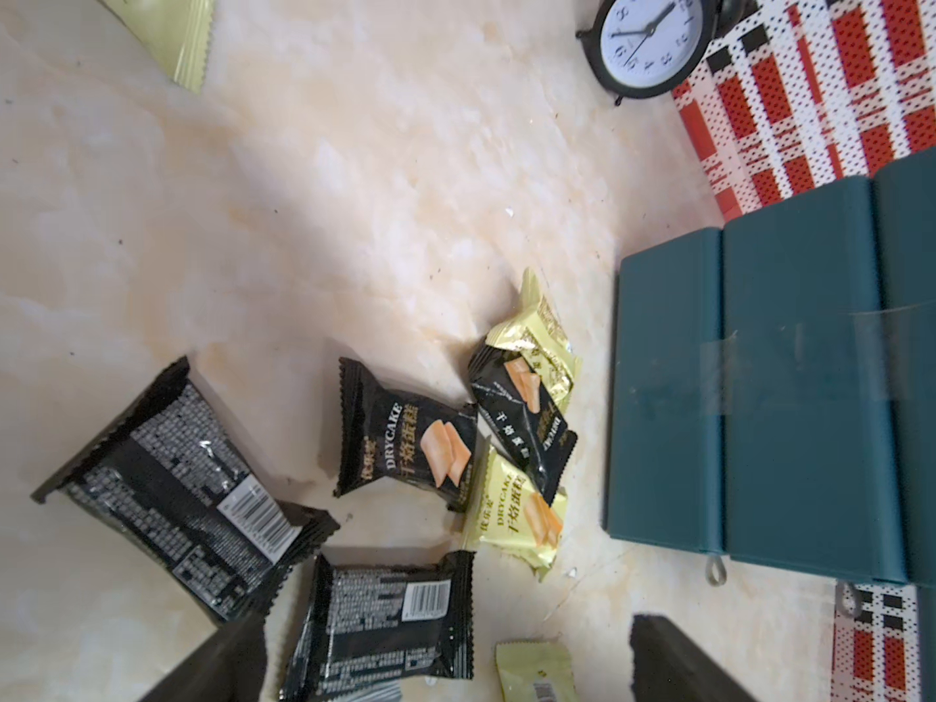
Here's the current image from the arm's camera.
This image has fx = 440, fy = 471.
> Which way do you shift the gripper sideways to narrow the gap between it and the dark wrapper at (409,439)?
Left
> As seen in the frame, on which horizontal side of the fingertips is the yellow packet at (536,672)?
Right
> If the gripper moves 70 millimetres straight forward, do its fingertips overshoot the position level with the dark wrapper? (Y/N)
N
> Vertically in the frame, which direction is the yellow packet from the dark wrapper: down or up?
Down
